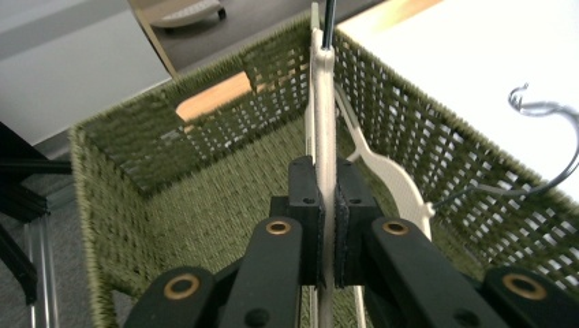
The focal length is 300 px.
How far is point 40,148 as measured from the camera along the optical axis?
125.4 centimetres

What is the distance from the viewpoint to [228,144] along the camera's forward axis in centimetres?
36.6

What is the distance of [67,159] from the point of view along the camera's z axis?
1282mm

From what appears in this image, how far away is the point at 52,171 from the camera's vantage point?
105.9 centimetres

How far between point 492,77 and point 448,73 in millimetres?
52

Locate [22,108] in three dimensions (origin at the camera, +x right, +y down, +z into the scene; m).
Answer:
(-1.016, -0.211, 1.117)

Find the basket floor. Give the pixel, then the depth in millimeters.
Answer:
(205, 205), 326 millimeters

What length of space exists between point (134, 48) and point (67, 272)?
2.896ft

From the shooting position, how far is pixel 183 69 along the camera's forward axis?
1529mm

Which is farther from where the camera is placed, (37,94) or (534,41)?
(37,94)

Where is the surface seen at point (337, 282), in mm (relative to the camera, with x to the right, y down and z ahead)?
(14, 34, 86)

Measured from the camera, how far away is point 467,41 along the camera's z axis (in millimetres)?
426

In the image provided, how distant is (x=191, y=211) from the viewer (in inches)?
12.79

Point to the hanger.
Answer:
(324, 103)

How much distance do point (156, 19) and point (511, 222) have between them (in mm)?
1399

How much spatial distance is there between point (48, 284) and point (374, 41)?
1.250m

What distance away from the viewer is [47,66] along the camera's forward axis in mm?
1086

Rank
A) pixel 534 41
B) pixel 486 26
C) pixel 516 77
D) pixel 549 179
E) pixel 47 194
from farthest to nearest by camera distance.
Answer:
pixel 47 194 > pixel 486 26 > pixel 534 41 > pixel 516 77 > pixel 549 179

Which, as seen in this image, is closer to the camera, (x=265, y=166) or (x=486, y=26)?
(x=265, y=166)
